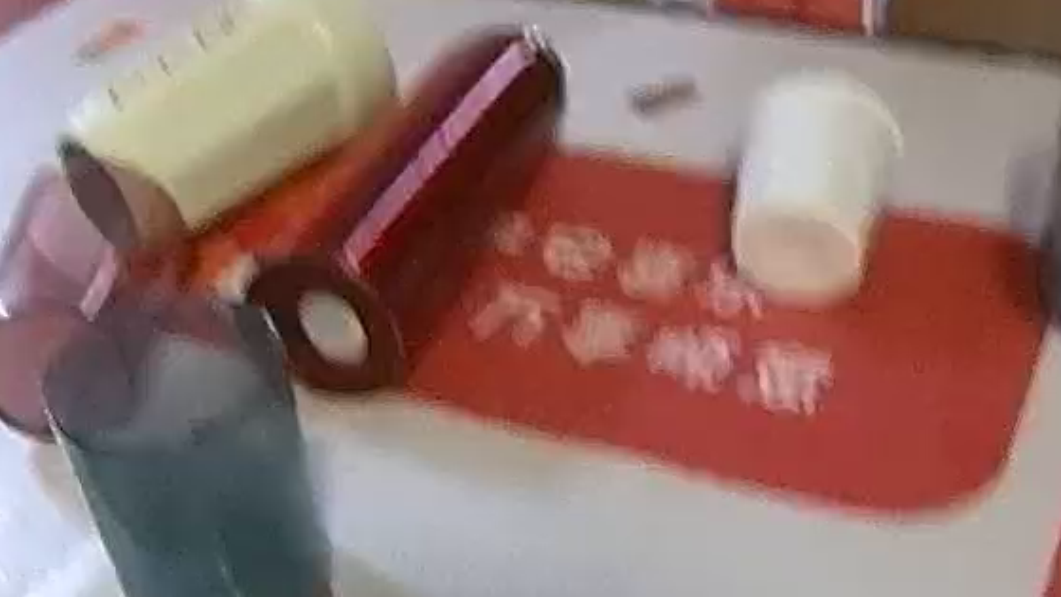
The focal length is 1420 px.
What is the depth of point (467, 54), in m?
0.594
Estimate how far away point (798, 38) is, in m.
0.722
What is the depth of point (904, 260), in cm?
55.6
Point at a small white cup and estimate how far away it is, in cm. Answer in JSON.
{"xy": [815, 167], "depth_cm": 52.2}
